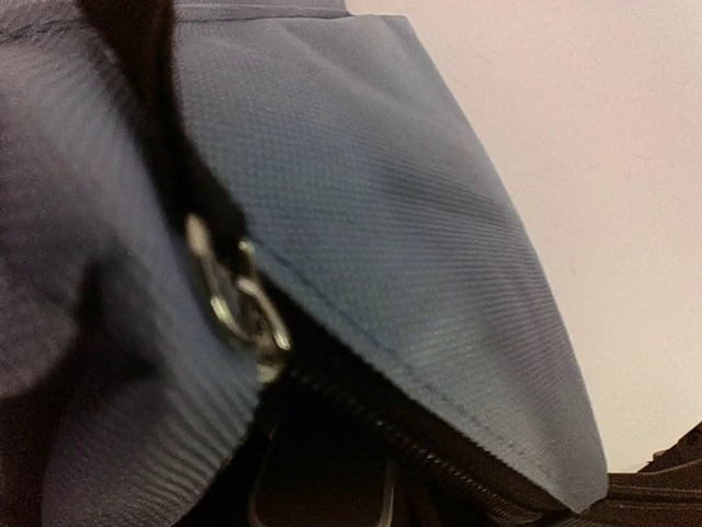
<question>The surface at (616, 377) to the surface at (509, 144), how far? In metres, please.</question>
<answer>About 0.405 metres apart.</answer>
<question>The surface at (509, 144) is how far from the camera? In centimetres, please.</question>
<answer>Roughly 48.6 centimetres from the viewpoint.</answer>
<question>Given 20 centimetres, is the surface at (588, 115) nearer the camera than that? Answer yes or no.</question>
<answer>no</answer>
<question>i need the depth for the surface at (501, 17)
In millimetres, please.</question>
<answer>About 447 millimetres.</answer>
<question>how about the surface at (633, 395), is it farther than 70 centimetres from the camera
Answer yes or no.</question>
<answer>no</answer>
